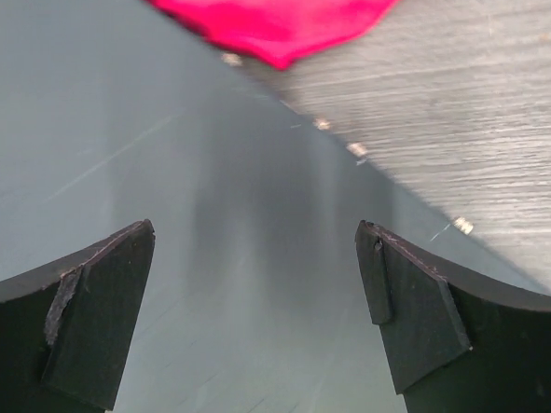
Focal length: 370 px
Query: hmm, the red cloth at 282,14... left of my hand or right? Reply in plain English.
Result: For alignment with the red cloth at 282,14, the direction of travel is right.
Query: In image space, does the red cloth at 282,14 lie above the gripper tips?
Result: Yes.
